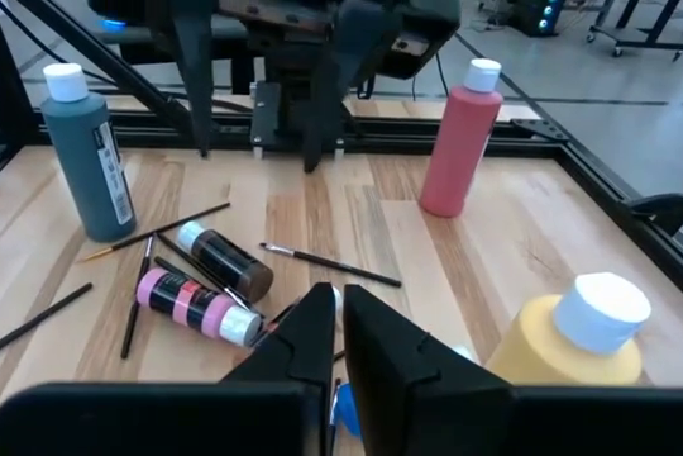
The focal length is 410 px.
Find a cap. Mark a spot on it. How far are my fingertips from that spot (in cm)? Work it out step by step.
Where the fingertips would meet: pixel (339, 299), depth ≈ 10.9 cm
Cap: pixel (601, 310), depth ≈ 15.9 cm
Forward = object depth - fingertip depth = 15.9 - 10.9 = 5.0 cm
Right of the fingertips ≈ 10.7 cm
Down from the fingertips ≈ 1.3 cm
Total distance = √(forward² + right² + down²) = √(5.0² + 10.7² + 1.3²) = 11.9 cm
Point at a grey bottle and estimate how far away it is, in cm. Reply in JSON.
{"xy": [73, 108], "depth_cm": 32.3}
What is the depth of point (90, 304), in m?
0.347
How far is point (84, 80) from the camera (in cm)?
32.7
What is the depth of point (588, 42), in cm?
409.1
